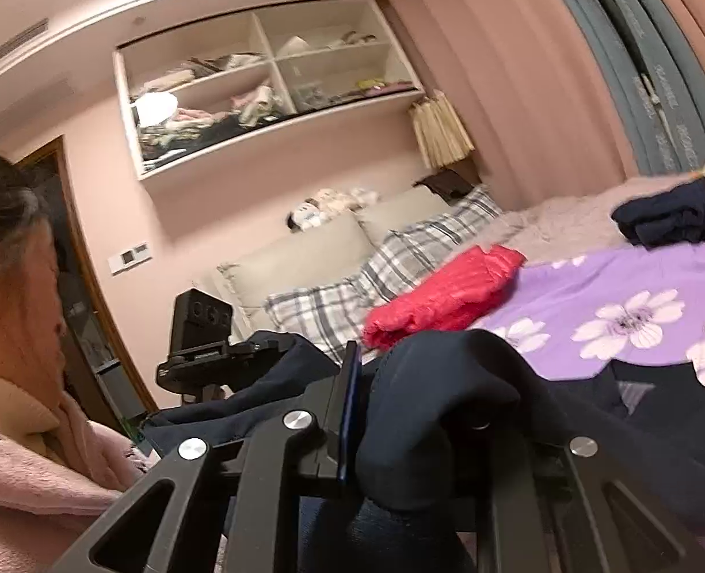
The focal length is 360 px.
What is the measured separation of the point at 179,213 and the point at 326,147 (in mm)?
910

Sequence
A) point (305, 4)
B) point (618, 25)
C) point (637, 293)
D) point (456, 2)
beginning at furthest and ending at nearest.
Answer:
point (305, 4) > point (456, 2) > point (618, 25) > point (637, 293)

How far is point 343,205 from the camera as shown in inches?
72.66

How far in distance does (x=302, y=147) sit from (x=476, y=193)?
0.998 meters

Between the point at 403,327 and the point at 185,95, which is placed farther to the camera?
the point at 185,95

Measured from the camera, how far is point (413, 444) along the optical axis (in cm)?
7.1

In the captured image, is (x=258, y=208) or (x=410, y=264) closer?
(x=410, y=264)

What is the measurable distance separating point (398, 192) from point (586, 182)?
1.077m

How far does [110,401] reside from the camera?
2615mm

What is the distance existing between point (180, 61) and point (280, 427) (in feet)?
7.510

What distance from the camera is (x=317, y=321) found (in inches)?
51.39

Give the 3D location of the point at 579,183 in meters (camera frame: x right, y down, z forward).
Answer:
(1.083, -0.481, 1.394)

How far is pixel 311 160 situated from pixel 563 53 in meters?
1.446

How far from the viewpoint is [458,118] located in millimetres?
1765

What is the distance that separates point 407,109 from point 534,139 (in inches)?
34.31

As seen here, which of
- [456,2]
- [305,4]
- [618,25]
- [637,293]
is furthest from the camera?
[305,4]

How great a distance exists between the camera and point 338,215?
1800 mm

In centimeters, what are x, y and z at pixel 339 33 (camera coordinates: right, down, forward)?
(-13.1, -164.3, 189.7)

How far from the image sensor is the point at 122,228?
162.6cm

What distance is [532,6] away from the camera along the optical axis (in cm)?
107.3

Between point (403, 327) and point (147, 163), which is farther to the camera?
point (147, 163)

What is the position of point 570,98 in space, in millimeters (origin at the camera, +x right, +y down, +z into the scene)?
(967, -839, 1206)

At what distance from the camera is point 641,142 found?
39.26 inches
